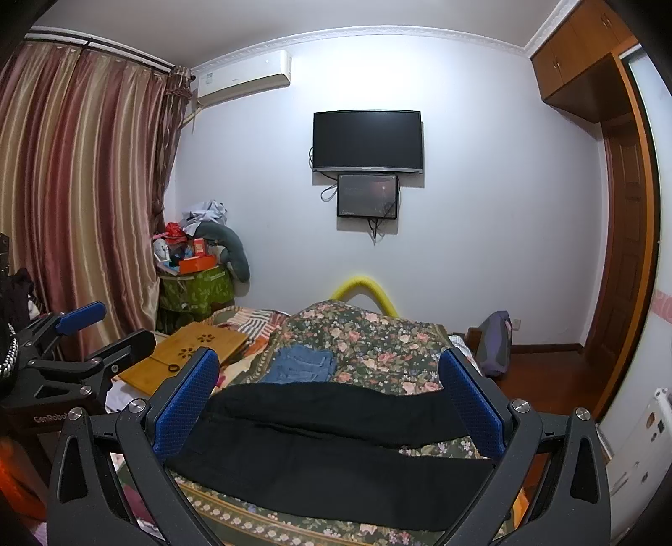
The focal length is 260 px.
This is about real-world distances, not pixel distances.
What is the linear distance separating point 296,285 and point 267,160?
38.12 inches

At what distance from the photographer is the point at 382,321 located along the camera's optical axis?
101.7 cm

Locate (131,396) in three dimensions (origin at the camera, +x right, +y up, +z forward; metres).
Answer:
(-0.713, -0.426, 0.661)

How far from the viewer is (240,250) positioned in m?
1.85

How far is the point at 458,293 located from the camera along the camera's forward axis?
5.467ft

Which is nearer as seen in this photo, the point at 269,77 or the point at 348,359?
the point at 348,359

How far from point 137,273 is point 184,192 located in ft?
2.85

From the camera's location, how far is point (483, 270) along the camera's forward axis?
1583 mm

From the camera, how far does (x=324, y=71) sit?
4.803 ft

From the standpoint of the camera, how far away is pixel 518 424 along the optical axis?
5.5cm

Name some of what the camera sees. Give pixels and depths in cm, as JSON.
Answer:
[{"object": "bag", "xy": [496, 340], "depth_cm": 142.3}]

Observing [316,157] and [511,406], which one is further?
[316,157]

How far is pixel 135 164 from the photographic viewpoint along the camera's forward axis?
139.1 centimetres

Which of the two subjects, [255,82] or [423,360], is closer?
[423,360]

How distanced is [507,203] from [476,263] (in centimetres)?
49.1

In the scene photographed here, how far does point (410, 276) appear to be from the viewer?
172.2cm

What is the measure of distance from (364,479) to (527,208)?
6.247 ft

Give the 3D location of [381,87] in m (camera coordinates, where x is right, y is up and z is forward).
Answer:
(0.373, 1.333, 1.417)
